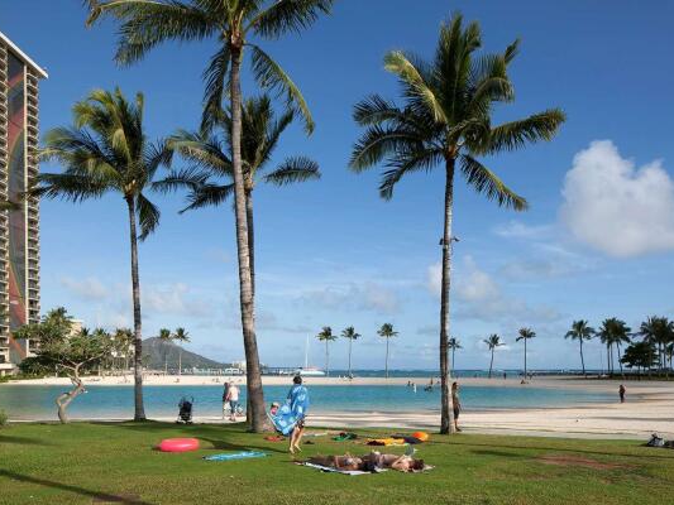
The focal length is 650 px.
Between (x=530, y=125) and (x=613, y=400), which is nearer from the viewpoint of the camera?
(x=530, y=125)

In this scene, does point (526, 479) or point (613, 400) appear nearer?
point (526, 479)

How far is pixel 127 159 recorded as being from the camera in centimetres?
2460

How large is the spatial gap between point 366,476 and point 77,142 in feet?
61.7

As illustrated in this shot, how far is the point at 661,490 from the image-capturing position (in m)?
9.66

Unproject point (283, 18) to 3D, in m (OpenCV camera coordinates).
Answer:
(-1.44, -6.39, 17.79)

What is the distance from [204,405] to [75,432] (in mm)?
36362

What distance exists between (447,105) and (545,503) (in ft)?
42.0

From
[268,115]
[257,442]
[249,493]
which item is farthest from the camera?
[268,115]

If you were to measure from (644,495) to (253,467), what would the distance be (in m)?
6.44

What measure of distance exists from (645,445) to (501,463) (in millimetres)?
6161

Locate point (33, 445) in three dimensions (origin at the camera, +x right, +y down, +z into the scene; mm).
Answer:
(-7023, 4468, 15395)

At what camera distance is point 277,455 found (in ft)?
44.2

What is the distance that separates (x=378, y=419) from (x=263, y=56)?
2038cm

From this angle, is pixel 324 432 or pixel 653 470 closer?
pixel 653 470

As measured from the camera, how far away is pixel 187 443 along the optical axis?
47.1 feet

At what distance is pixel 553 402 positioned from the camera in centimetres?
5610

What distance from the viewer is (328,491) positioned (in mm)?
9459

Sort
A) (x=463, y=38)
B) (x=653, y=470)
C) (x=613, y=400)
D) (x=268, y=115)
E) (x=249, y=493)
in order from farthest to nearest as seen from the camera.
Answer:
(x=613, y=400)
(x=268, y=115)
(x=463, y=38)
(x=653, y=470)
(x=249, y=493)

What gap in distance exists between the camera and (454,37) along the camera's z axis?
18.6m

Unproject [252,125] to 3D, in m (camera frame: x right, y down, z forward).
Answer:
(-2.89, -4.36, 22.44)

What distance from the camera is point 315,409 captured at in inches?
1788

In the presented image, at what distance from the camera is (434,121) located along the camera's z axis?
19.1 meters
